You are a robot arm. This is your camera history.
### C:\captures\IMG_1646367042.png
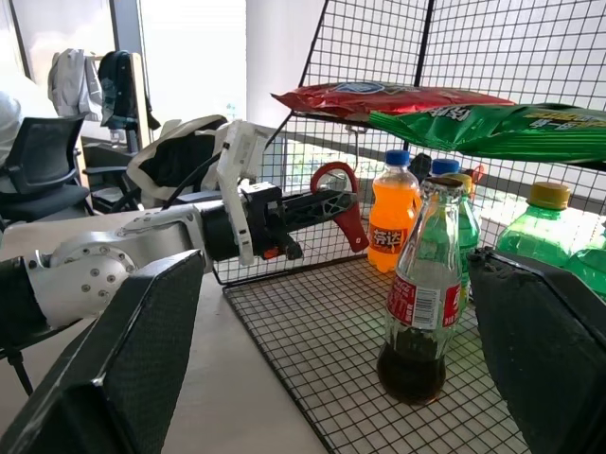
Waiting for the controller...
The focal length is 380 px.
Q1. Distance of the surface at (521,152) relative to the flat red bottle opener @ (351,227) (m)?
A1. About 0.198 m.

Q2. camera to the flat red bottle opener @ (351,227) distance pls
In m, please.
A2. About 0.355 m.

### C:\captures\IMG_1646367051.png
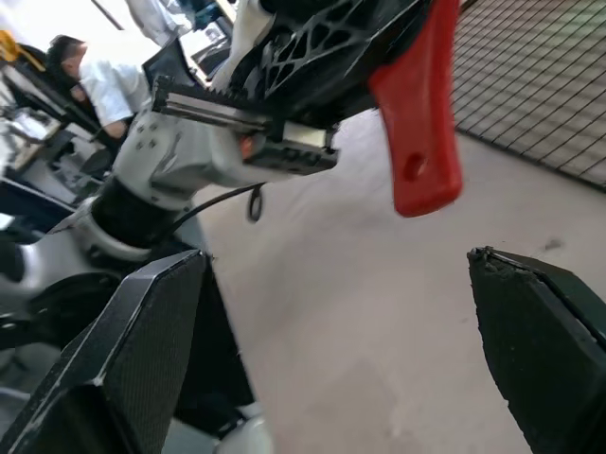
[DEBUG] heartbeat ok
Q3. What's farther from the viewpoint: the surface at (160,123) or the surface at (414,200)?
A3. The surface at (160,123).

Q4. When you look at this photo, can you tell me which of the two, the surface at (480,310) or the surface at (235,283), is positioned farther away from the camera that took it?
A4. The surface at (235,283).

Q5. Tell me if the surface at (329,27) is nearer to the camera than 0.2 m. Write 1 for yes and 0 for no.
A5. 1

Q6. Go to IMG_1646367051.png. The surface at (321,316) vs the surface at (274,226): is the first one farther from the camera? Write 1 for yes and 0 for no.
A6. 0

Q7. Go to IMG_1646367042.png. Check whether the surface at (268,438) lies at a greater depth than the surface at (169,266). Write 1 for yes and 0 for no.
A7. 1

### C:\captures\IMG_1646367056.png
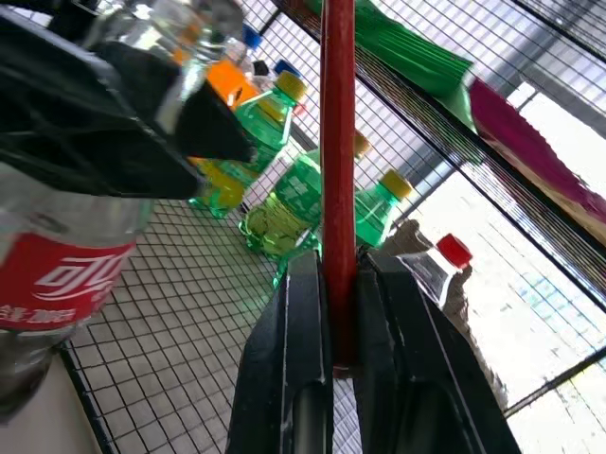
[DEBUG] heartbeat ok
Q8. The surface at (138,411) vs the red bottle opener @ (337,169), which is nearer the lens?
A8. The red bottle opener @ (337,169).

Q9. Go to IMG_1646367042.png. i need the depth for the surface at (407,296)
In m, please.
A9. About 0.265 m.

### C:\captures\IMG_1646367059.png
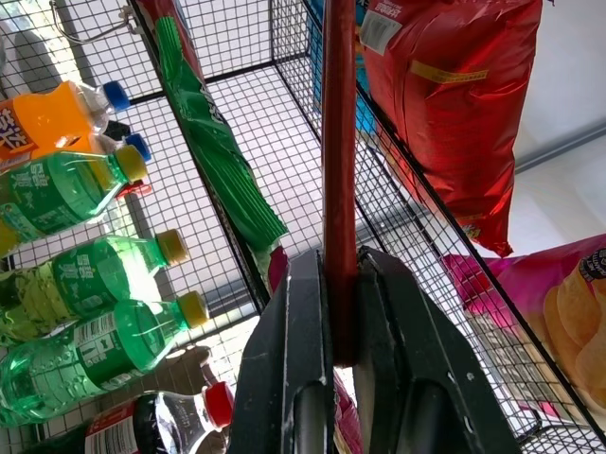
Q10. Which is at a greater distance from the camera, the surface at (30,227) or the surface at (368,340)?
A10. The surface at (30,227).

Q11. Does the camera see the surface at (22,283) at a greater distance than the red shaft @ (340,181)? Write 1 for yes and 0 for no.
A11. 1

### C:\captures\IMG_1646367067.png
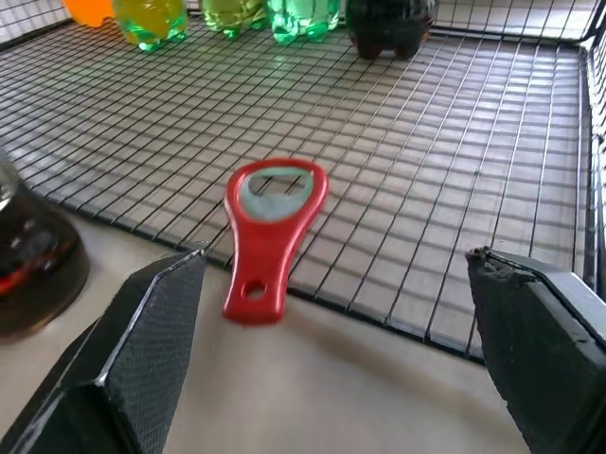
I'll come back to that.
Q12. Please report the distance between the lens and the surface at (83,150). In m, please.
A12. About 0.212 m.

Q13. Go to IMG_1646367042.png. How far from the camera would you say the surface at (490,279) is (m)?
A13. About 0.087 m.

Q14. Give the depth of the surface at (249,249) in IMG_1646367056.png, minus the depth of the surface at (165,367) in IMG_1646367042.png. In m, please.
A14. 0.315 m.

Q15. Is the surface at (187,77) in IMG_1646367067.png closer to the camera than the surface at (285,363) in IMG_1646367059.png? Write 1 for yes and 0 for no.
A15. 0

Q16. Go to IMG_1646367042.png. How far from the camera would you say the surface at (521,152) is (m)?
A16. About 0.167 m.

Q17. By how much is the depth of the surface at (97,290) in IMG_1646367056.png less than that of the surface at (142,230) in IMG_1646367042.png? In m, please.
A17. 0.154 m.

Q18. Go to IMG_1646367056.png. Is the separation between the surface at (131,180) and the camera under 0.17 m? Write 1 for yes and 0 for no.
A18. 1

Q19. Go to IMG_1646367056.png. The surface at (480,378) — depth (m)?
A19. About 0.060 m.

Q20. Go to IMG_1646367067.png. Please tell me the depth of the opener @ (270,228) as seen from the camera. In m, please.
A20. About 0.142 m.

